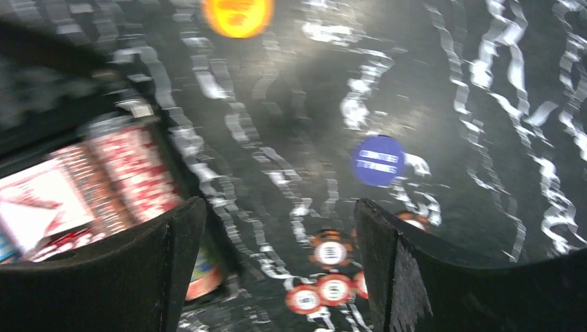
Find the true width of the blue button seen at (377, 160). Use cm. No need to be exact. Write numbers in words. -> Five centimetres.
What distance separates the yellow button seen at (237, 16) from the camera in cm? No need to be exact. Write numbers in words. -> Twenty-four centimetres.
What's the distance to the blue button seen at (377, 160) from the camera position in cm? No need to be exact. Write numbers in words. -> Twenty-seven centimetres.
